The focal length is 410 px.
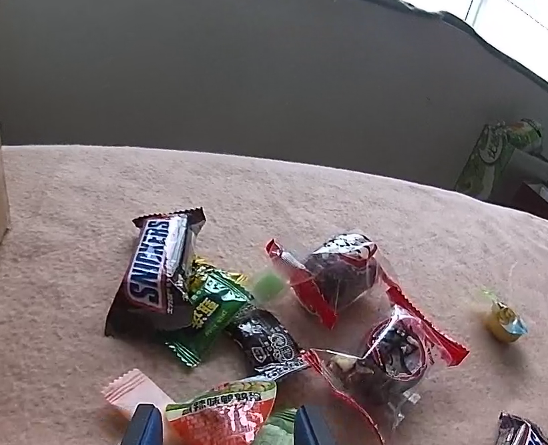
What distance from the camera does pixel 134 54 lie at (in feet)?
2.099

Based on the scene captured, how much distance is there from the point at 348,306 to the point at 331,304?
0.104ft

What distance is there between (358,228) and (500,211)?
24.6 centimetres

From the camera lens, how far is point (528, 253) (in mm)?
366

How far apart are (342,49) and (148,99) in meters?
0.368

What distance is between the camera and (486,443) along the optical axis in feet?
0.547

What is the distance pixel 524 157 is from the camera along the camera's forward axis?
854 mm

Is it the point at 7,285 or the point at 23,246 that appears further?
the point at 23,246

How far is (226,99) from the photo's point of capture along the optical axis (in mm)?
735

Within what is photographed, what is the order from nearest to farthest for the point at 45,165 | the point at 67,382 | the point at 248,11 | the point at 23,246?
1. the point at 67,382
2. the point at 23,246
3. the point at 45,165
4. the point at 248,11

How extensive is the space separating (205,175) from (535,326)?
27.7 centimetres

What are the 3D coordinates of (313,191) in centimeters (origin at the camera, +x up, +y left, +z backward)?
(2.4, -3.1, -31.9)

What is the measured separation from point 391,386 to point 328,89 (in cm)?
70.1

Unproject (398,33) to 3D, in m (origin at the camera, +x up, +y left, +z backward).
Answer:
(0.384, -0.250, -0.733)

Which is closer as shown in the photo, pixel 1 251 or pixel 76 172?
pixel 1 251

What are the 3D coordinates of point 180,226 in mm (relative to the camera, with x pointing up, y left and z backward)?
(-1, 47, -204)

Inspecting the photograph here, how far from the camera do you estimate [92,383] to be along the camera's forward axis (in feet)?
0.469

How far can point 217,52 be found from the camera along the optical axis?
678mm

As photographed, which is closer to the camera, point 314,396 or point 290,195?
point 314,396

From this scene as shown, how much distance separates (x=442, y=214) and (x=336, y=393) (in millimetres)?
259

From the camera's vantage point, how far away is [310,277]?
19.7cm

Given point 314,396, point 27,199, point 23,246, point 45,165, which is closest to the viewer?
point 314,396

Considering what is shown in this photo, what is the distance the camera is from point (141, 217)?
217 mm
